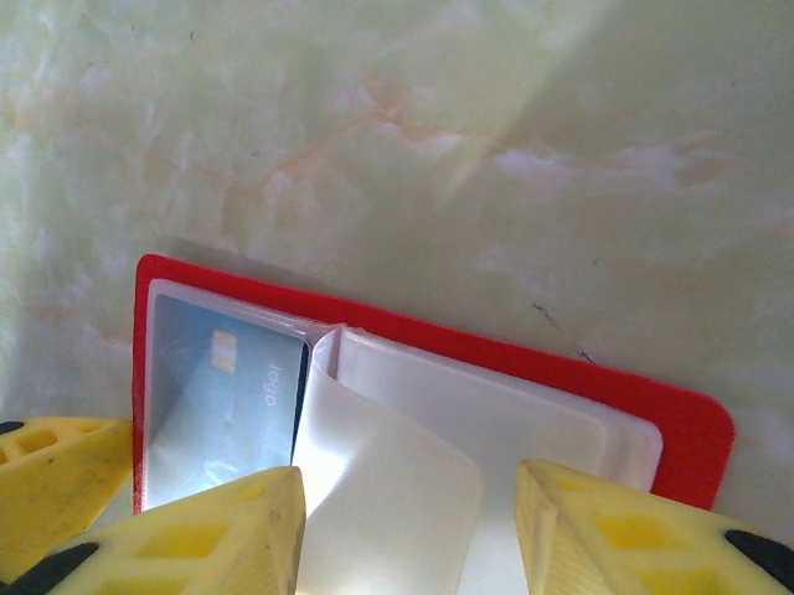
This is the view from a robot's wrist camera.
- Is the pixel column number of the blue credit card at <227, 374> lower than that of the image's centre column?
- yes
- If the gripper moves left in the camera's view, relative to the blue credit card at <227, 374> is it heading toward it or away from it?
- toward it
